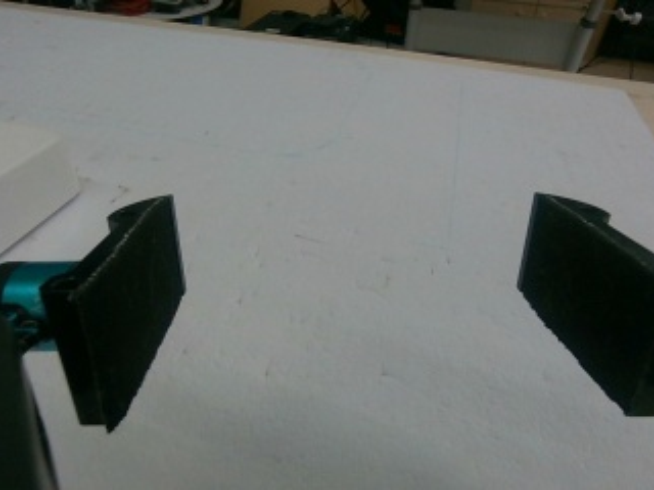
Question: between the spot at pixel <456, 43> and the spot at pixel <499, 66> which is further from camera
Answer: the spot at pixel <456, 43>

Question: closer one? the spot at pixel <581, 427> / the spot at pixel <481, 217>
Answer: the spot at pixel <581, 427>

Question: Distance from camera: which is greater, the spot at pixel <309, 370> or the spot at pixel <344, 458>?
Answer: the spot at pixel <309, 370>

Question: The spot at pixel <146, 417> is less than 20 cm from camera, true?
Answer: yes

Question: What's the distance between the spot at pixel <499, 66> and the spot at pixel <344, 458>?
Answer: 37.9 cm

